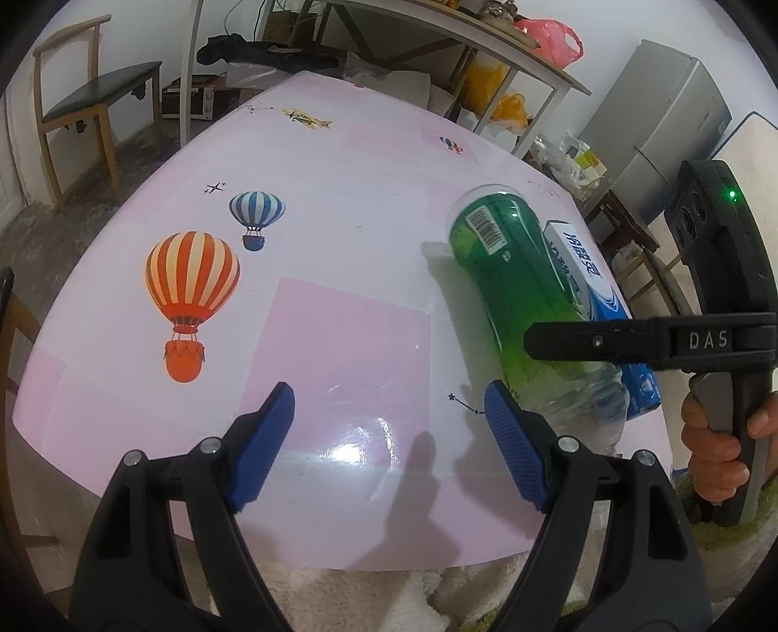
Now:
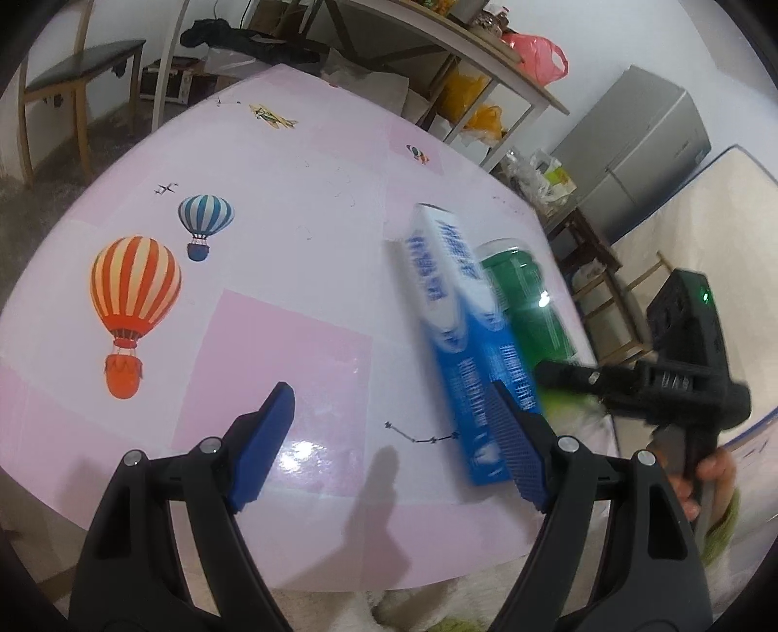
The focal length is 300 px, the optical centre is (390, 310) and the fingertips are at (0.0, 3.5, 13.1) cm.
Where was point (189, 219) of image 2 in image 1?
[242, 213]
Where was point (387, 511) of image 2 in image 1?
[451, 483]
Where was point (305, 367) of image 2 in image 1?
[367, 345]
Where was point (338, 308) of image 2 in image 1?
[394, 289]
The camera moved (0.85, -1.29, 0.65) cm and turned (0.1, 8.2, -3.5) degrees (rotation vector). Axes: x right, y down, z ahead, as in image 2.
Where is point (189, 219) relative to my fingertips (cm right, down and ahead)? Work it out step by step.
In image 1: (242, 213)
Lens distortion: too large to triangulate
Estimated depth ≈ 15.9 cm
Right of the camera ≈ -13.2 cm
Down from the camera ≈ -6.0 cm
From the fingertips = (right, down, depth) - fingertips = (-13.2, -6.0, 15.9) - (0.0, 3.5, 13.1) = (-13.2, -9.5, 2.8) cm
Between the fingers? no
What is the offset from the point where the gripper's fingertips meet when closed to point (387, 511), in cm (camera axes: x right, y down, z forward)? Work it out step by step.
In image 1: (451, 483)
Lens distortion: too large to triangulate
Estimated depth ≈ 12.9 cm
Right of the camera ≈ -0.2 cm
Down from the camera ≈ 10.3 cm
From the fingertips = (right, down, depth) - fingertips = (-0.2, 10.3, 12.9) - (0.0, 3.5, 13.1) = (-0.2, 6.8, -0.2) cm
Between the fingers? no
